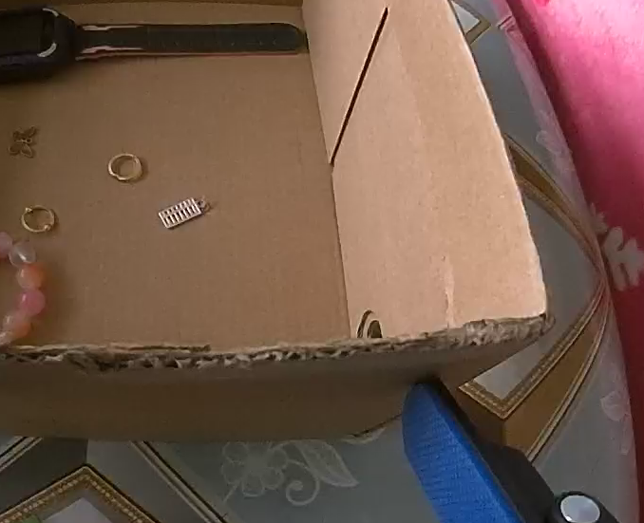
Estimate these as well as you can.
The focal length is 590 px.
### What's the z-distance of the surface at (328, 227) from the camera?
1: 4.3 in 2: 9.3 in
2

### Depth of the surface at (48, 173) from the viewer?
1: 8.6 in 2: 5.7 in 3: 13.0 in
1

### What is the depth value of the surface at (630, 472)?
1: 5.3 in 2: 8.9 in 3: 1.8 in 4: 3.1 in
2

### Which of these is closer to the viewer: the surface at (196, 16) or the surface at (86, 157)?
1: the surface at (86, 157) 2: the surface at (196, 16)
1

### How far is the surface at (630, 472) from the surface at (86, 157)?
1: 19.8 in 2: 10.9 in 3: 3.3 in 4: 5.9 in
2

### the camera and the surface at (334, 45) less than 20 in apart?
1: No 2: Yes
2

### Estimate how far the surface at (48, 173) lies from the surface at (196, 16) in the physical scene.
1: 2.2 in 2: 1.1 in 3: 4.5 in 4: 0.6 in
3

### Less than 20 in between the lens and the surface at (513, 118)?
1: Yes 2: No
1

